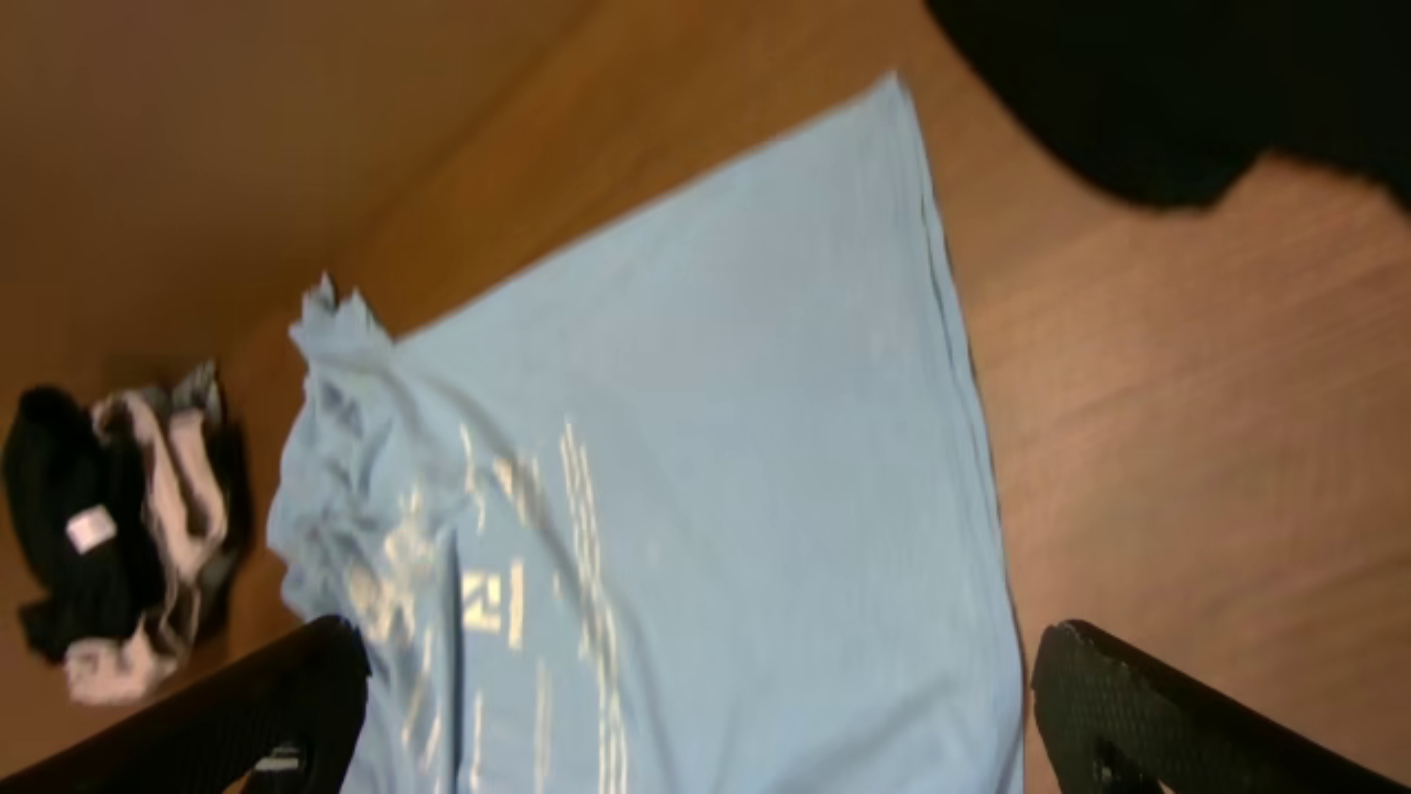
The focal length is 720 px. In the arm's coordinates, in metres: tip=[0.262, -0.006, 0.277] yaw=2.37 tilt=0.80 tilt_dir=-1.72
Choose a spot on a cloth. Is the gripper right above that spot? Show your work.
Cloth: pixel (633, 508)
Where the gripper would land: (1013, 568)
Offset right in the image ≈ -0.226 m
Offset up in the image ≈ 0.031 m
Image right, in the arm's axes = (cos(yaw), sin(yaw)) = (cos(2.37), sin(2.37)) = (-0.717, 0.697)
Image up, in the arm's axes = (-sin(yaw), cos(yaw)) = (-0.697, -0.717)
Move = offset right × image right + offset up × image up = -0.226 × (-0.717, 0.697) + 0.031 × (-0.697, -0.717) = (0.140, -0.180) m
Goal = tip + move = (0.262, -0.006) + (0.140, -0.180) = (0.402, -0.186) m
Length of the move = √(0.140² + (-0.180)²) = 0.228 m
Lined up (within 0.02 m)? 0.228 ≥ 0.02, so no
